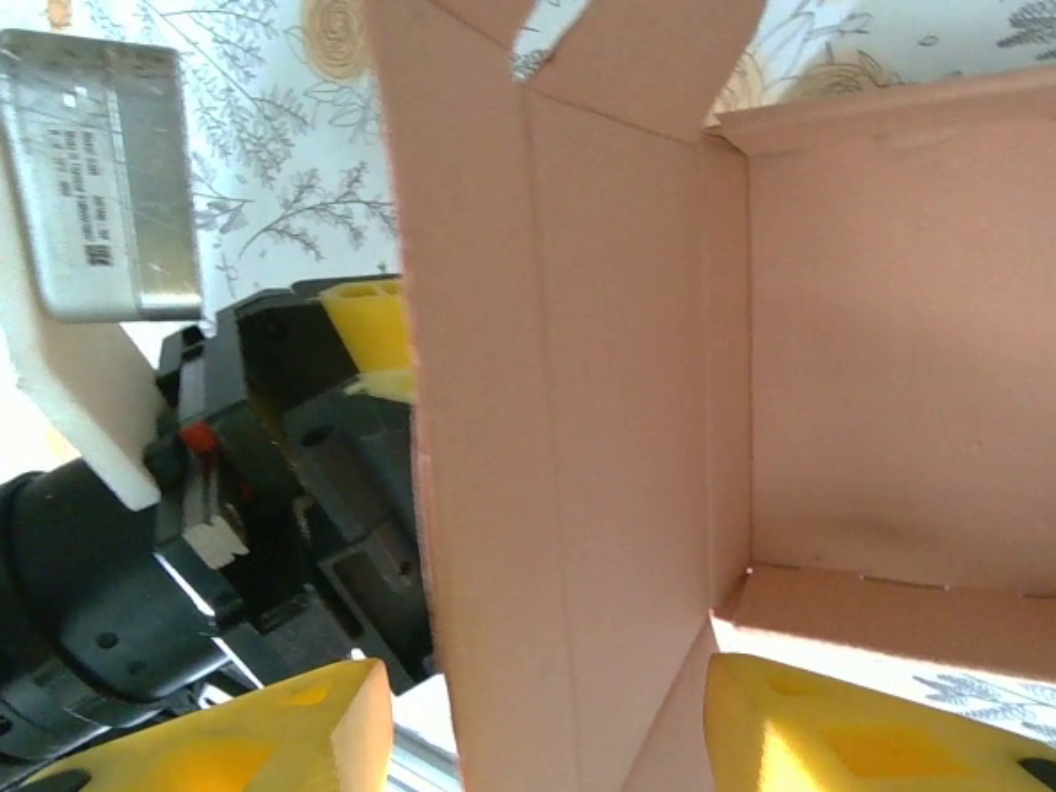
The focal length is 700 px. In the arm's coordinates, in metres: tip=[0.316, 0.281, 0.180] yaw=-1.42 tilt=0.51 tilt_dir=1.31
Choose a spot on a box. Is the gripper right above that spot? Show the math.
Box: at (760, 373)
Going straight down, the gripper lands at: (757, 424)
Error right in the image ≈ -0.001 m
Error up in the image ≈ 0.016 m
Image right, in the arm's axes = (cos(yaw), sin(yaw)) = (cos(-1.42), sin(-1.42)) = (0.150, -0.989)
Image up, in the arm's axes = (-sin(yaw), cos(yaw)) = (0.989, 0.150)
Move = error right · image right + error up · image up = -0.001 · (0.150, -0.989) + 0.016 · (0.989, 0.150) = (0.016, 0.003) m
Target = tip + move = (0.316, 0.281) + (0.016, 0.003) = (0.332, 0.284) m
Length of the move = √(0.016² + 0.003²) = 0.016 m
Lined up (within 0.02 m)? 0.016 < 0.02, so yes
